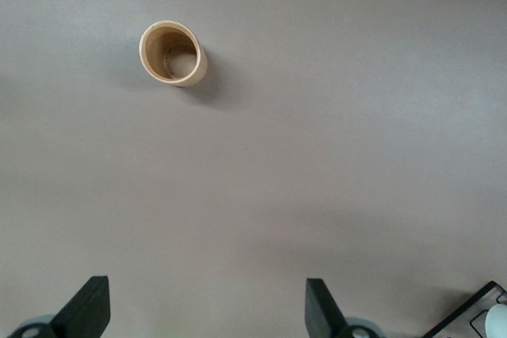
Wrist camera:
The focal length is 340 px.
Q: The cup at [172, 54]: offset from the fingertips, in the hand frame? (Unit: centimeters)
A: 8.2cm left, 19.1cm up, 39.5cm forward
